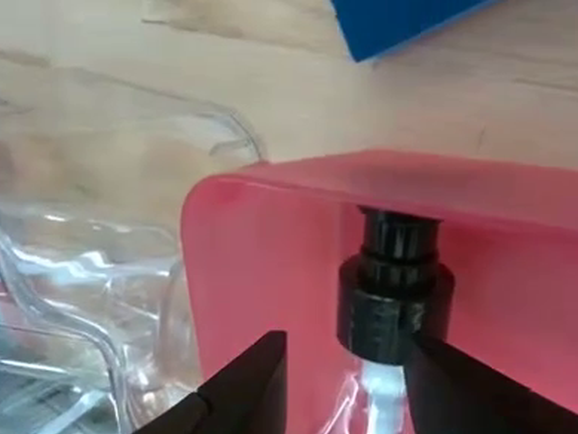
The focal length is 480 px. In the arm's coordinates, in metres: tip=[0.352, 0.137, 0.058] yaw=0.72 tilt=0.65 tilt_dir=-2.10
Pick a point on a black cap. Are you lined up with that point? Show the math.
Black cap: pixel (388, 290)
Spot straight below the gripper: (361, 343)
Offset right in the image ≈ 0.003 m
Offset up in the image ≈ 0.013 m
Image right, in the arm's axes = (cos(yaw), sin(yaw)) = (cos(0.72), sin(0.72)) = (0.752, 0.659)
Image up, in the arm's axes = (-sin(yaw), cos(yaw)) = (-0.659, 0.752)
Move = offset right × image right + offset up × image up = 0.003 × (0.752, 0.659) + 0.013 × (-0.659, 0.752) = (-0.006, 0.012) m
Target = tip + move = (0.352, 0.137) + (-0.006, 0.012) = (0.346, 0.149) m
Length of the move = √((-0.006)² + 0.012²) = 0.013 m
Lined up (within 0.02 m)? 0.013 < 0.02, so yes
